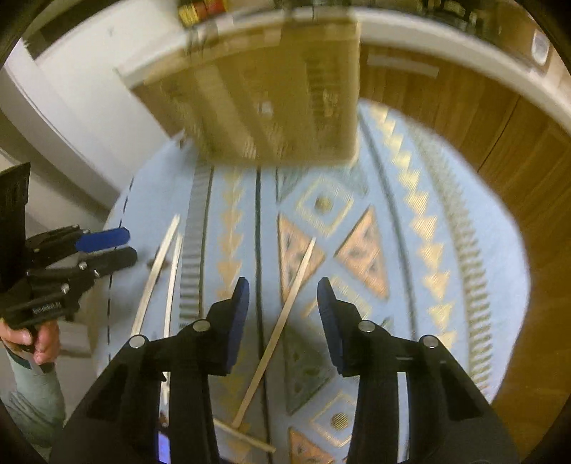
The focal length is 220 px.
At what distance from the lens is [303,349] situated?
16.7cm

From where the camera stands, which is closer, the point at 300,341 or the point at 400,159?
the point at 300,341

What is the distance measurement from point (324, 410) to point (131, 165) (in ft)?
2.336

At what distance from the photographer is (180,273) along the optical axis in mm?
220

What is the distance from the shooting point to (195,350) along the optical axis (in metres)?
0.066

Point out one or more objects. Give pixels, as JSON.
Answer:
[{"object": "short stick", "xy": [244, 437]}]

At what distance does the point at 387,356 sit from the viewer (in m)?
0.061

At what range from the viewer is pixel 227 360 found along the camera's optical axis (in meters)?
0.066

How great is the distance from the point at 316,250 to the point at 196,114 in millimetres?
176

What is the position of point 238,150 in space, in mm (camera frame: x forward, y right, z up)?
(230, -52, 92)

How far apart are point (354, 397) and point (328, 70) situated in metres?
0.256

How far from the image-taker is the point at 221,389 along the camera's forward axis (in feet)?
0.541

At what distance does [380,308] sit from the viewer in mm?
165

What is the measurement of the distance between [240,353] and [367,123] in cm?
29.4

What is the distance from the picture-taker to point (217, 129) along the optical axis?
20.0cm

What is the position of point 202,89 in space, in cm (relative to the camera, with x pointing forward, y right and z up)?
(14.9, -6.9, 12.2)

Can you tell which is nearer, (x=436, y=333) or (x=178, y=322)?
(x=436, y=333)

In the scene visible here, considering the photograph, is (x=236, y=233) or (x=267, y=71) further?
(x=236, y=233)
